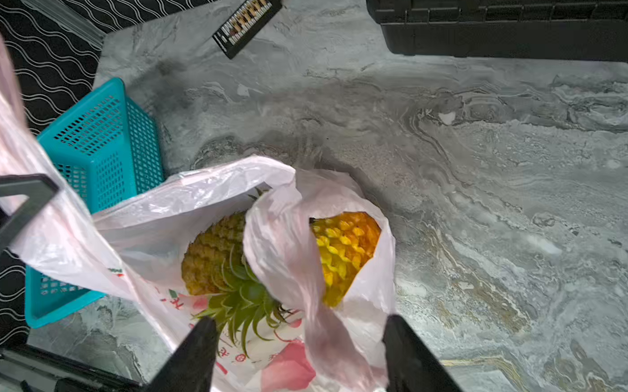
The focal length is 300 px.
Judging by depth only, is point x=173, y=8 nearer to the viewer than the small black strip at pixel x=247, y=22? no
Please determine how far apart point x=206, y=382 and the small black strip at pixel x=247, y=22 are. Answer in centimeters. Just about 61.5 cm.
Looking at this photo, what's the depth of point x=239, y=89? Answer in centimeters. 55.9 cm.
